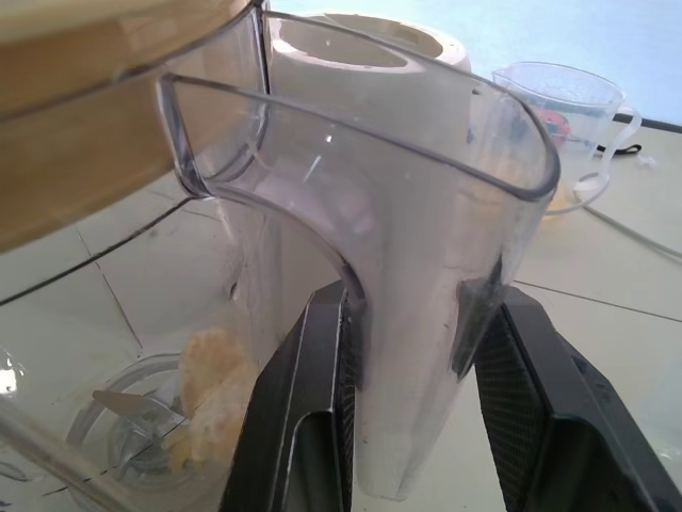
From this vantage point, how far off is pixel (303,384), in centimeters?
Roughly 6.2 cm.
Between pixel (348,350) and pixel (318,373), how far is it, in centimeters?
About 1.1 cm.
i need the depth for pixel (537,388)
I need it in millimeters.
Roughly 61 mm.
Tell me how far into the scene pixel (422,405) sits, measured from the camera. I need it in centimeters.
The depth is 8.9 cm.
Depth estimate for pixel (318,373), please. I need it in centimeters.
Its depth is about 6.3 cm.
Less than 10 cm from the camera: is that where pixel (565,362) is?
Yes
